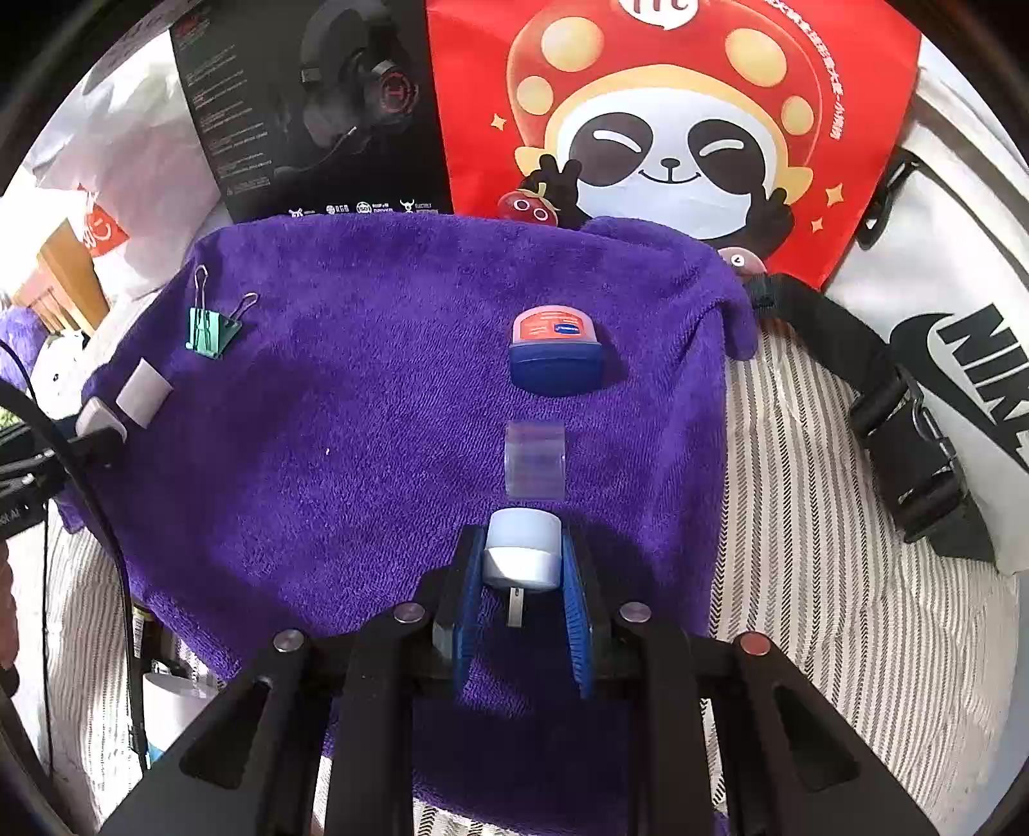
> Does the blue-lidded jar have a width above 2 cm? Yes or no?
yes
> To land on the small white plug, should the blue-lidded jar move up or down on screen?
down
